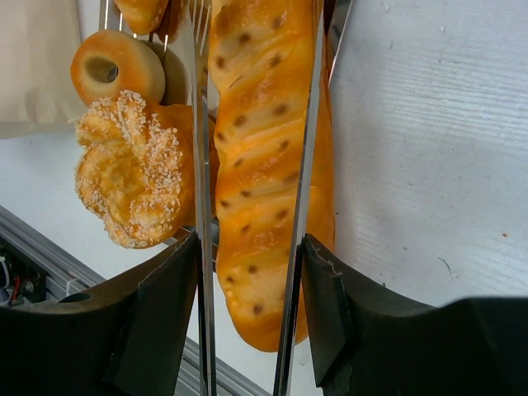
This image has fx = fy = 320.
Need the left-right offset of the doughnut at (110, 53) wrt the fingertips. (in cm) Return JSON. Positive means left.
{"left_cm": 13.3}
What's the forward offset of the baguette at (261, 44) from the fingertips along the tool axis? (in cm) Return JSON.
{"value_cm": 12.3}
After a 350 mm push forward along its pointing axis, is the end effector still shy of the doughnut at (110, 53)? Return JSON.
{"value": false}
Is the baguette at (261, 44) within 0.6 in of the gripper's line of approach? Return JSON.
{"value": false}
